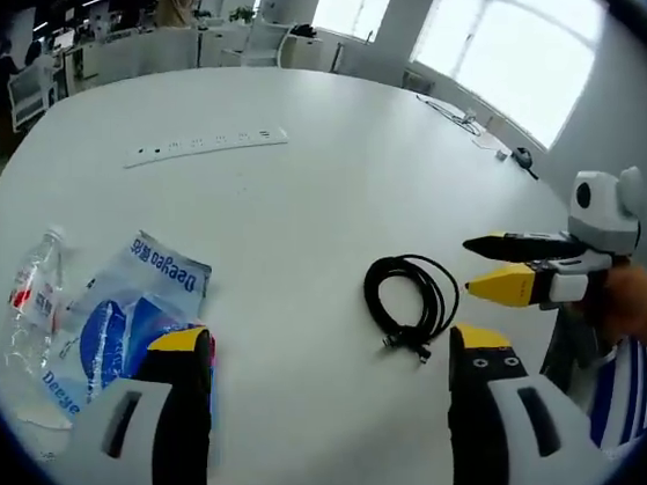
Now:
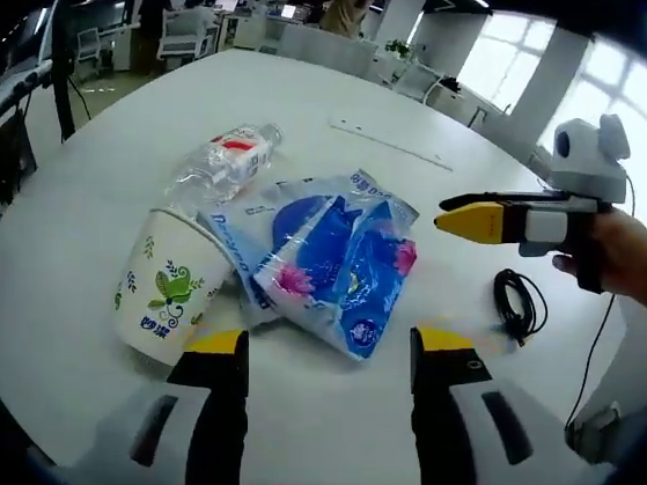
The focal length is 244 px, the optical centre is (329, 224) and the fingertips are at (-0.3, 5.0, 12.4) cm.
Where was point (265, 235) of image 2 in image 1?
[81, 372]
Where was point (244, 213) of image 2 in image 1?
[60, 359]
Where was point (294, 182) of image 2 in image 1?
[80, 296]
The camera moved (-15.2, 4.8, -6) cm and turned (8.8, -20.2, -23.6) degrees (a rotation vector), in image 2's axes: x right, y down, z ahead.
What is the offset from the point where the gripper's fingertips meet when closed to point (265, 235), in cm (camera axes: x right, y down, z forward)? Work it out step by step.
In image 1: (81, 372)
Lens distortion: too large to triangulate
Depth ≈ 21.1 cm
Right of the camera ≈ -5.7 cm
Down from the camera ≈ 1.0 cm
Offset = (right, down, depth) - fingertips = (-5.7, 1.0, 21.1) - (-0.3, 5.0, 12.4) = (-5.4, -4.0, 8.7) cm
Would the fingertips close on that exact spot? no
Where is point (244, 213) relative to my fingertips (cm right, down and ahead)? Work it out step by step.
In image 1: (60, 359)
Lens distortion: too large to triangulate
Depth ≈ 21.2 cm
Right of the camera ≈ -7.7 cm
Down from the camera ≈ -1.0 cm
Offset = (right, down, depth) - fingertips = (-7.7, -1.0, 21.2) - (-0.3, 5.0, 12.4) = (-7.4, -6.0, 8.8) cm
Would the fingertips close on that exact spot? no
